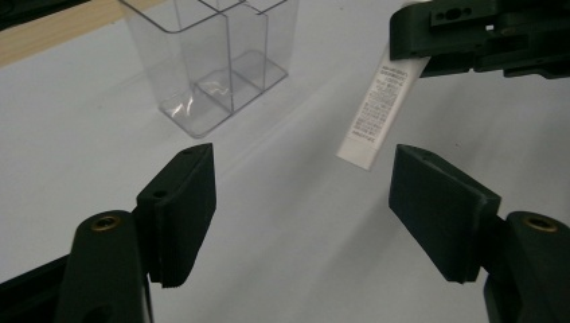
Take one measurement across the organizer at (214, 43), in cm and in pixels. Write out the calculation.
Actual size ≈ 13.4 cm
Edges: (145, 68), (288, 68)
Size in the image = 288 - 145 = 143 px
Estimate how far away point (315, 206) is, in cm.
22.8
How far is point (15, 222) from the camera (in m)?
0.202
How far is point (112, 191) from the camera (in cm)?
22.1
